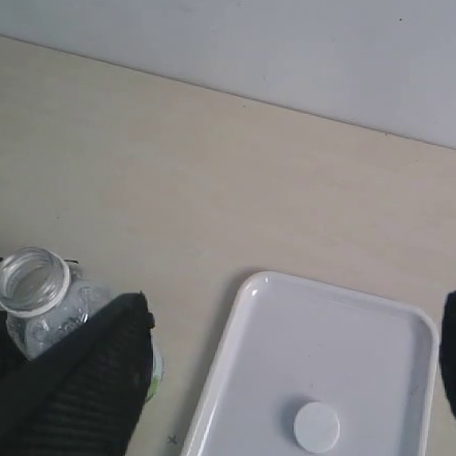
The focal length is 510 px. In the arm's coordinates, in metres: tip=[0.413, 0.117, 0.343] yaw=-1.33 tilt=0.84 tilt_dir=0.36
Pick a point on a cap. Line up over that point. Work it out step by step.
Cap: at (316, 428)
Spot straight below the gripper: (337, 422)
Error right in the picture ≈ -0.018 m
Error up in the picture ≈ -0.005 m
Picture right, in the arm's axes = (cos(yaw), sin(yaw)) = (cos(-1.33), sin(-1.33)) = (0.238, -0.971)
Picture up, in the arm's axes = (-sin(yaw), cos(yaw)) = (0.971, 0.238)
Move = error right · picture right + error up · picture up = -0.018 · (0.238, -0.971) + (-0.005) · (0.971, 0.238) = (-0.009, 0.016) m
Target = tip + move = (0.413, 0.117) + (-0.009, 0.016) = (0.404, 0.133) m
Distance to move = √((-0.009)² + 0.016²) = 0.018 m
Lined up before the move (within 0.02 m)? 0.018 < 0.02, so yes
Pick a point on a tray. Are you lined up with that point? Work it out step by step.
Tray: at (356, 337)
Spot straight below the gripper: (337, 422)
Error right in the picture ≈ 0.020 m
Error up in the picture ≈ 0.073 m
Picture right, in the arm's axes = (cos(yaw), sin(yaw)) = (cos(-1.33), sin(-1.33)) = (0.238, -0.971)
Picture up, in the arm's axes = (-sin(yaw), cos(yaw)) = (0.971, 0.238)
Move = error right · picture right + error up · picture up = 0.020 · (0.238, -0.971) + 0.073 · (0.971, 0.238) = (0.076, -0.002) m
Target = tip + move = (0.413, 0.117) + (0.076, -0.002) = (0.489, 0.115) m
Distance to move = √(0.076² + (-0.002)²) = 0.076 m
Lined up (within 0.02 m)? 0.076 ≥ 0.02, so no
